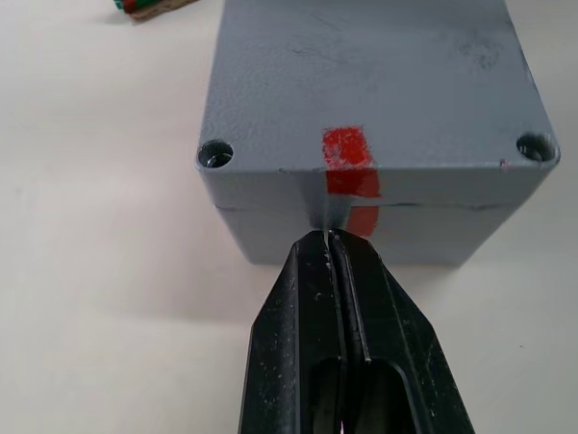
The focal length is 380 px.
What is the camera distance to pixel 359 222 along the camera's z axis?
0.10 meters

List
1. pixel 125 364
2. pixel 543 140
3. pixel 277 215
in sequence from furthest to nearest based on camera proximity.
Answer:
pixel 125 364 → pixel 277 215 → pixel 543 140

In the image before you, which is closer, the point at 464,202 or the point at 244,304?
the point at 464,202

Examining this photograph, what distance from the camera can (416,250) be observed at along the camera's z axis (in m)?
0.12

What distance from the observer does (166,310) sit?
129mm

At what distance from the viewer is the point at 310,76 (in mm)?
90

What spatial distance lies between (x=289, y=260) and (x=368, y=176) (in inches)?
0.99

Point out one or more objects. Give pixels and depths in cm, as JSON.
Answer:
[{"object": "square grey metal box", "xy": [405, 234], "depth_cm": 10.4}, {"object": "flat grey metal lid", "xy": [366, 79], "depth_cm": 8.8}]

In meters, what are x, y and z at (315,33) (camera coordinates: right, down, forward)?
(0.007, -0.047, 0.096)

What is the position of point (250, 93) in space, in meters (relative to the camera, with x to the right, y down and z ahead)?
(-0.009, -0.029, 0.089)

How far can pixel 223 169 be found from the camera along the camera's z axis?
8.0cm

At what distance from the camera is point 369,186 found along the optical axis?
0.08 metres

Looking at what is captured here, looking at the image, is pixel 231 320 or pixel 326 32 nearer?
pixel 326 32

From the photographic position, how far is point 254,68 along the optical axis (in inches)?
3.63

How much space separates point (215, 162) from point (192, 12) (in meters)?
0.16

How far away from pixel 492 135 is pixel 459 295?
0.06 m

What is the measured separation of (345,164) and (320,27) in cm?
4.3

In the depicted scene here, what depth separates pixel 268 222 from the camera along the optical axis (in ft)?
0.33
